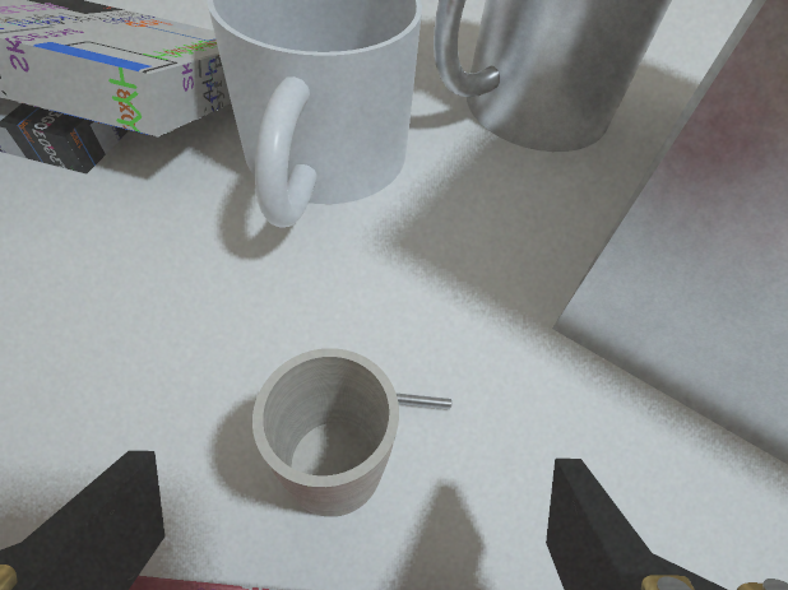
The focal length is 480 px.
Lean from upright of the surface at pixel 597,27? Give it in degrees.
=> 0
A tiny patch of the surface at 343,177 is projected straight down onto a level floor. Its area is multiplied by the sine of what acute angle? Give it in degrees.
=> 1
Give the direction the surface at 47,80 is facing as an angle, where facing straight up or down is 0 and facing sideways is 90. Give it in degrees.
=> 70
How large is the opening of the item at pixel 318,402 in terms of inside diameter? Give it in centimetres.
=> 2.8
